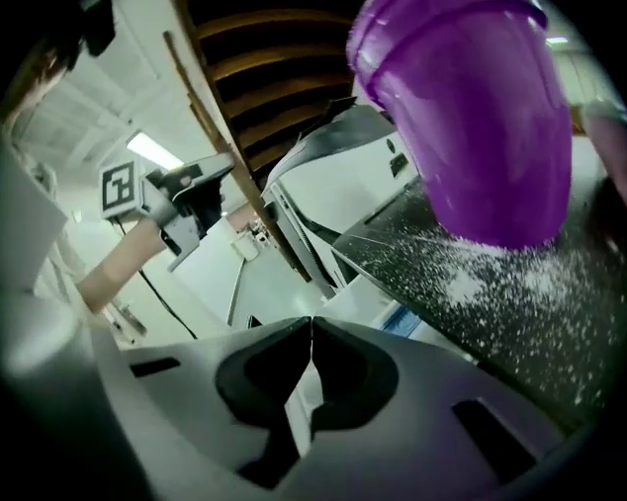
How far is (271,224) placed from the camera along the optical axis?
1438 mm

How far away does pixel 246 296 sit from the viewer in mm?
2275

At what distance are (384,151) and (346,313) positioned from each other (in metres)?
0.454

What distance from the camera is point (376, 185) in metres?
0.372

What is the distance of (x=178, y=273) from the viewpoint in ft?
4.499

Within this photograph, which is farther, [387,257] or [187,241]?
[187,241]

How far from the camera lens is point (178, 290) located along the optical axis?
4.007 ft

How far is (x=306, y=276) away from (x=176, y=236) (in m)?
1.605

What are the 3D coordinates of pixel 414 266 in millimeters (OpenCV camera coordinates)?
(79, 13, 103)

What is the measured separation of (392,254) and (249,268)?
3769 millimetres

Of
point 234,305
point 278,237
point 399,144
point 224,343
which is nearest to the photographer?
point 224,343

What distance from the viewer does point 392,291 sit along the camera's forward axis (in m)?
0.101

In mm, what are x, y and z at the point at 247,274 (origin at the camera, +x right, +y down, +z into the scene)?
(-1487, 543, 3207)

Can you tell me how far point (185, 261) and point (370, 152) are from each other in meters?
2.297

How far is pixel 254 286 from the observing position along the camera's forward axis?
2480 mm

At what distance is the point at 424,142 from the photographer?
3.12 inches

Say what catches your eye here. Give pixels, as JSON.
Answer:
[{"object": "purple tub", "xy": [474, 117]}, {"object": "dark counter", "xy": [492, 286]}]

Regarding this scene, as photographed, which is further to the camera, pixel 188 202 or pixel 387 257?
pixel 188 202
